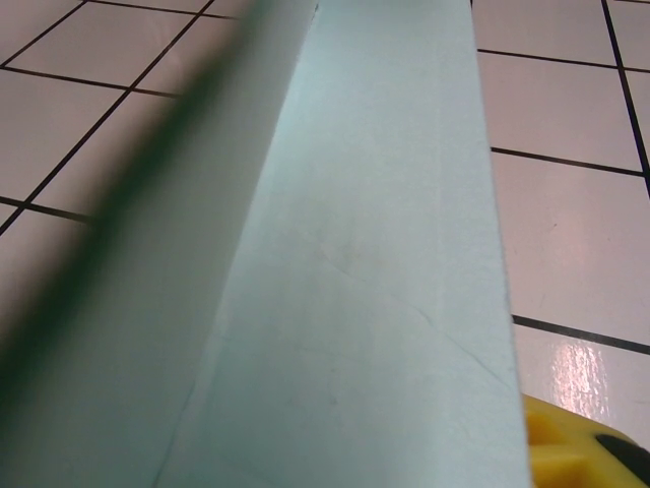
Relative to the camera, point (494,202) sits at a depth of 66mm.
The distance from the camera to point (189,272) is 174mm.
Seen from the camera, point (401,203) lies at a depth of 66mm.
Relative to the camera, point (70,99) sits at a depth of 249mm.
From the lens, point (618,392) is about 143mm away.
The camera's distance to point (588,129) is greater than its distance to point (293,201) by 157mm.
